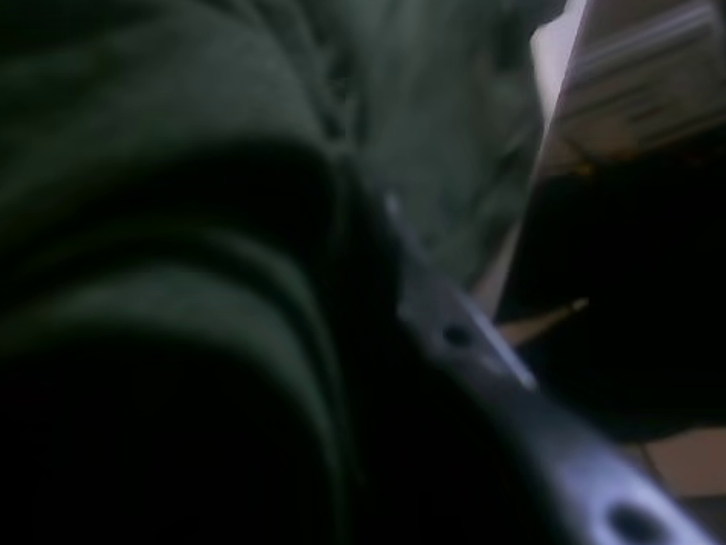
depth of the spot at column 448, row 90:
40.4 centimeters.
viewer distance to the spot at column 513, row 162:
44.5 centimeters.
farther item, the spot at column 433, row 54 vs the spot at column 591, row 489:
The spot at column 433, row 54.
